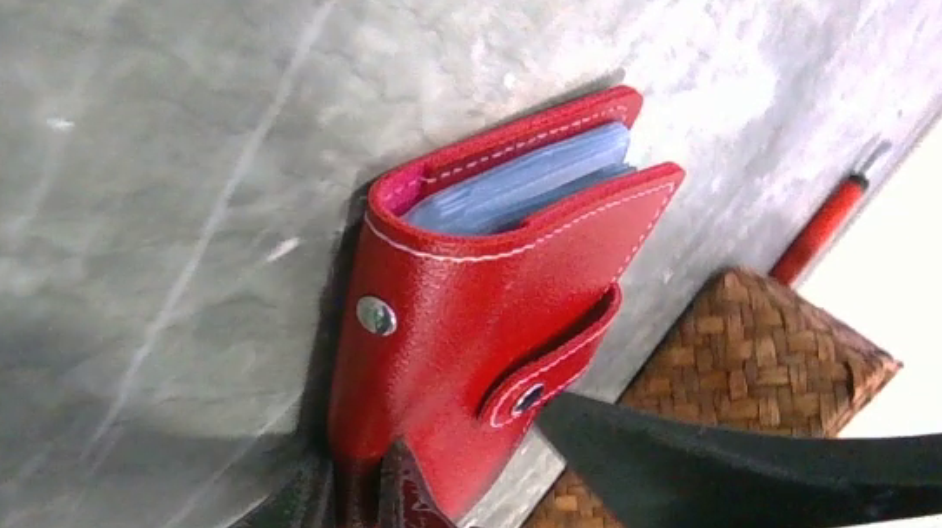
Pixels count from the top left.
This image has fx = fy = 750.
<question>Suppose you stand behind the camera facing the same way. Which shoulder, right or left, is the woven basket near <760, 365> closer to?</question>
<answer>right</answer>
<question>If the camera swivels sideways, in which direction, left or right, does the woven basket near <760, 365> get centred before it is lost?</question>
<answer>right</answer>
